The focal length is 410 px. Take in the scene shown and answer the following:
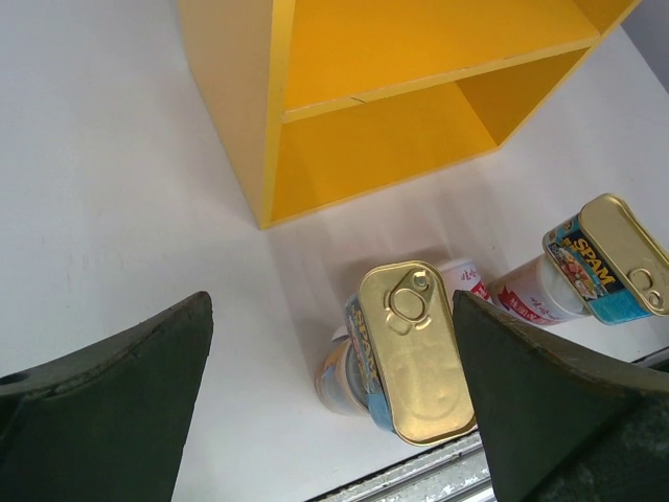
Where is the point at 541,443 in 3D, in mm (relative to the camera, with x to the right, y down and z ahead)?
(43, 40, 84)

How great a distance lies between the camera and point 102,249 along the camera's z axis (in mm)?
406

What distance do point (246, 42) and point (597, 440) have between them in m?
0.267

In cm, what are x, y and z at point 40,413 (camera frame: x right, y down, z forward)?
(-4.8, 2.6, 6.5)

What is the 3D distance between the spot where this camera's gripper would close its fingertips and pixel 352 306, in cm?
10.5

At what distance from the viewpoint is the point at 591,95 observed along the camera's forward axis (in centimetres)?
62.9

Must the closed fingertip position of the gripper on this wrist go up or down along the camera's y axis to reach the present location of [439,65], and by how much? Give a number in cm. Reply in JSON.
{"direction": "up", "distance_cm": 16.6}

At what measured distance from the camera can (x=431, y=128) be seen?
20.85 inches

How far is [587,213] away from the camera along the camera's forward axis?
12.54 inches

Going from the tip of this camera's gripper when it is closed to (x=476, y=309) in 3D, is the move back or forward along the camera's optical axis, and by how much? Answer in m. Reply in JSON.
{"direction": "back", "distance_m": 0.024}

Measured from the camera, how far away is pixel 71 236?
405mm

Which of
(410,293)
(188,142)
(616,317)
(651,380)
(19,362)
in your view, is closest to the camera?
(651,380)

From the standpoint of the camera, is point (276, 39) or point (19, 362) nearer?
point (276, 39)

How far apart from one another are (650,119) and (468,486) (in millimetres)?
621

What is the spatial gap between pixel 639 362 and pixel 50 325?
0.634 m

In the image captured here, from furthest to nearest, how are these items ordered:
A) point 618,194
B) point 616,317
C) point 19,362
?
1. point 618,194
2. point 19,362
3. point 616,317

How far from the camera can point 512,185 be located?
53.5 cm

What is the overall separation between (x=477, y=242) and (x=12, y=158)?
1.715 ft

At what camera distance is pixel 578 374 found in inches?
2.87

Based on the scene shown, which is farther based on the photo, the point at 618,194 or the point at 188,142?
the point at 618,194

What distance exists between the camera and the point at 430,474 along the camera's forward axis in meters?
0.389

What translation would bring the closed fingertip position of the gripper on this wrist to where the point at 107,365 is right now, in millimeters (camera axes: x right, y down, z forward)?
(-46, 5, -65)

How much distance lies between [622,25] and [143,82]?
822mm

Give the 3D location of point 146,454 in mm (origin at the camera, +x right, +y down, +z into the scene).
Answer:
(-47, 50, 99)

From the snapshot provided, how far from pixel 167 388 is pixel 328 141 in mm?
419

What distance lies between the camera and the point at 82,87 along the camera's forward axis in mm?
466

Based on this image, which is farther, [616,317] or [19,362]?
[19,362]
